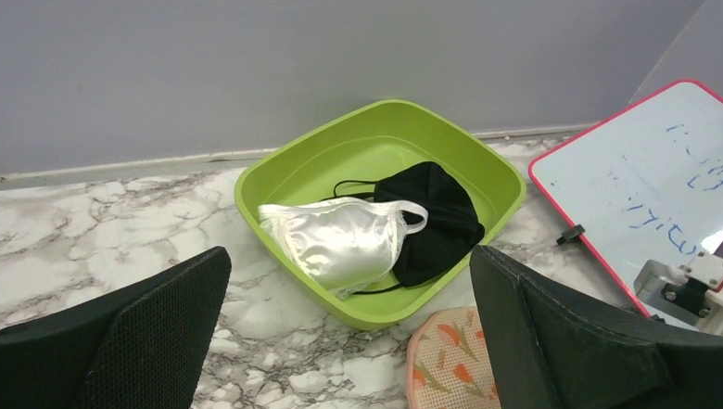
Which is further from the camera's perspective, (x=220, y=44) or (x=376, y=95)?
(x=376, y=95)

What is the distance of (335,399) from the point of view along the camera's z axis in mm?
417

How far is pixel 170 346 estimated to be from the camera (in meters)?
0.104

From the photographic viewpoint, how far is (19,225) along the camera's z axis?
19.76 inches

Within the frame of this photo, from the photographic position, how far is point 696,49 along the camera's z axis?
712 mm

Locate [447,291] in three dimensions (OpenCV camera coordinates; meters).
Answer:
(0.112, 0.114, 0.522)

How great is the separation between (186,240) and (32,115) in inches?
9.82

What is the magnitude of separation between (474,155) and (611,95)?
0.420 m

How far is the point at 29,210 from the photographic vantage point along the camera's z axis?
1.698 ft

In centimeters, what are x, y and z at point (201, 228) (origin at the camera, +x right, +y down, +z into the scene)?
(-21.2, 3.2, 53.5)

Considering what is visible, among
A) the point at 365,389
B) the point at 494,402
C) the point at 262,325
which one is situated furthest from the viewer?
the point at 262,325

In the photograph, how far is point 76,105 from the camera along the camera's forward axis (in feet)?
1.699

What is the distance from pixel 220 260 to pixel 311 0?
45.7cm

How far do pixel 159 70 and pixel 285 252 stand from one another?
29.1cm

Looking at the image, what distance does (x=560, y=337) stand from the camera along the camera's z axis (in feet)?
0.271

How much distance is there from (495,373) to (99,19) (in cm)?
53.8

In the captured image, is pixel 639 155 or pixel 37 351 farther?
pixel 639 155

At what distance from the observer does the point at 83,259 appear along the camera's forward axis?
1.586ft

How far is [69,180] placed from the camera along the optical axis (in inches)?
22.19

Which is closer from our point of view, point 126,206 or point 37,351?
point 37,351

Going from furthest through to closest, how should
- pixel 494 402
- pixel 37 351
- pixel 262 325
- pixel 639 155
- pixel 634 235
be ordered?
1. pixel 639 155
2. pixel 634 235
3. pixel 262 325
4. pixel 494 402
5. pixel 37 351

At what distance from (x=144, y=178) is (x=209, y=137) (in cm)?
10.8

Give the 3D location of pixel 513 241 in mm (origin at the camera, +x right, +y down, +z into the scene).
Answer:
(228, 55, 594)
